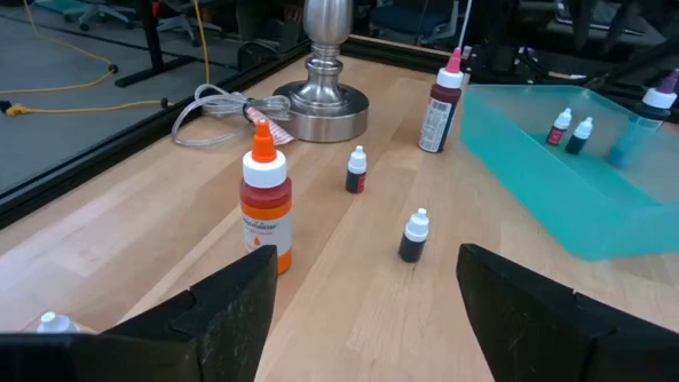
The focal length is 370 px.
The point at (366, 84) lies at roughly 25 in from the camera.
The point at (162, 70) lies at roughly 120 in from the camera.
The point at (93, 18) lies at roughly 147 in from the camera.
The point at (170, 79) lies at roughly 116 in from the camera.
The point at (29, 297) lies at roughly 10 in from the camera.
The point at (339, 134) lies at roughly 18 in from the camera.
